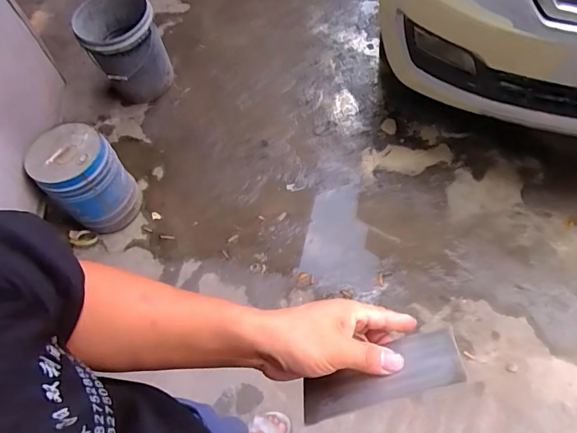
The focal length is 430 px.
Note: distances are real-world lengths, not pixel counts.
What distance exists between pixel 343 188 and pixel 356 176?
76mm

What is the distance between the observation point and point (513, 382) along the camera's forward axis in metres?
1.428

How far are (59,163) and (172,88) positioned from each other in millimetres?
779

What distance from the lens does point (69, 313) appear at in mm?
364

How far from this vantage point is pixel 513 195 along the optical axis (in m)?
1.730

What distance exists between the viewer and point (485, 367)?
1.474m

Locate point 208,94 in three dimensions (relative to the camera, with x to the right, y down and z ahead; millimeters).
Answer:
(-384, -585, 2056)

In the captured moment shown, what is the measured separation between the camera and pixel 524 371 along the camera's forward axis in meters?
1.466

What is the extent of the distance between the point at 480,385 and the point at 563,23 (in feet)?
3.599

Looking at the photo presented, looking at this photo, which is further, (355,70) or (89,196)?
(355,70)

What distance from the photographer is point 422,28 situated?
129.9 cm

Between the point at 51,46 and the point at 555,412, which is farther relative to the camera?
the point at 51,46

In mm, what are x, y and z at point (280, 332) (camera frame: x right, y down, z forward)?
(-6, 93, 342)

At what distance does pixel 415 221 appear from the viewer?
5.600 feet

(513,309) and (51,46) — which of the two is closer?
(513,309)

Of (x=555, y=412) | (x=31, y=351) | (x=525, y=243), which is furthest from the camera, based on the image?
(x=525, y=243)

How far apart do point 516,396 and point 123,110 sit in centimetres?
199.4

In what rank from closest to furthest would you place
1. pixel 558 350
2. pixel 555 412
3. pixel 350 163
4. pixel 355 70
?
pixel 555 412 → pixel 558 350 → pixel 350 163 → pixel 355 70

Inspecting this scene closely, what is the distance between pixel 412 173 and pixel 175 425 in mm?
1588

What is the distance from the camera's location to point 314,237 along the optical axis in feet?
5.693

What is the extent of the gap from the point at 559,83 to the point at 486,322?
2.693 ft

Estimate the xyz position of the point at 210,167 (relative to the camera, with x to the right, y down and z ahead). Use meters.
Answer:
(-0.342, -0.216, 1.884)

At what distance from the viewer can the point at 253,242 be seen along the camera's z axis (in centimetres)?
171.5
